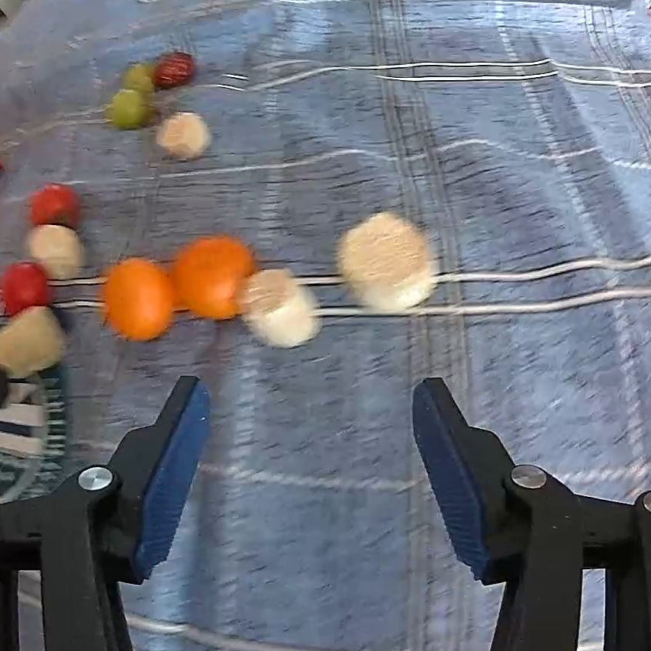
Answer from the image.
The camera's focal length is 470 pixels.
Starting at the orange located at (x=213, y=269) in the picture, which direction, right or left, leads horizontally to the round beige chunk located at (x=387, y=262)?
right

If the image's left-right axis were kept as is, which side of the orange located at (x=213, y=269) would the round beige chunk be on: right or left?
right

